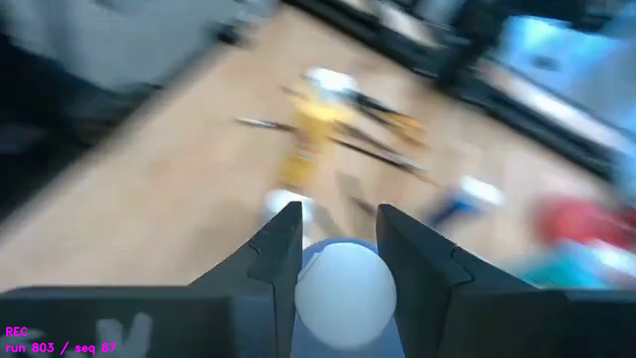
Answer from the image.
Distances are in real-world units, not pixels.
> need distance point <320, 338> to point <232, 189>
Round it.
33 centimeters
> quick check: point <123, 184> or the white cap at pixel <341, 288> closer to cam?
the white cap at pixel <341, 288>
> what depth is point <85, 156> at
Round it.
36 centimeters
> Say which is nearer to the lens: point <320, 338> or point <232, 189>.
point <320, 338>
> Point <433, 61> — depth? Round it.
60 centimeters
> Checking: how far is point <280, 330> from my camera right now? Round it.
7 centimeters
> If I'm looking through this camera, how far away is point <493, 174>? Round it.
53 centimeters
